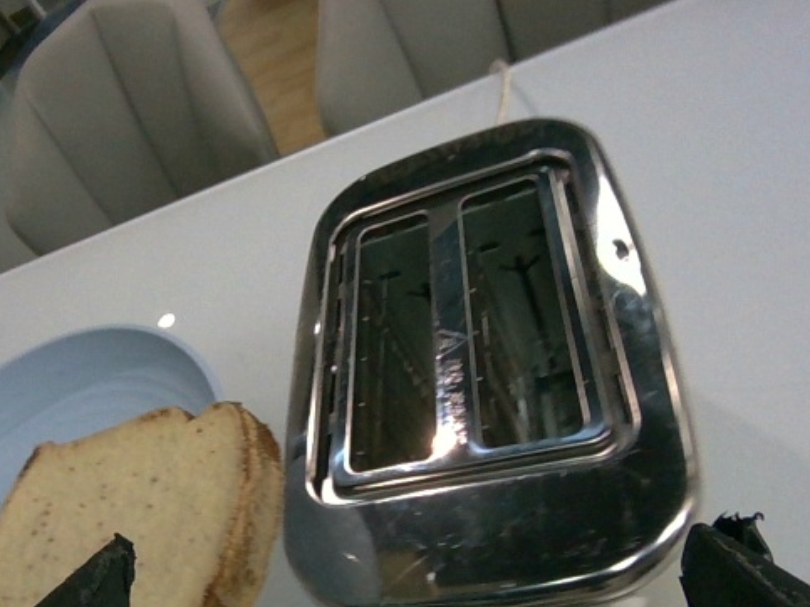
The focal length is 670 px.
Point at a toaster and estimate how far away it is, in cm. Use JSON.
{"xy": [492, 446], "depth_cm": 24.0}
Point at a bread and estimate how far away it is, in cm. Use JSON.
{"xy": [190, 485], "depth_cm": 18.7}
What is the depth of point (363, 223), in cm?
34.4
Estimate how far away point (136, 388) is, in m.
0.282
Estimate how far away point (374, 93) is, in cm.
81.6
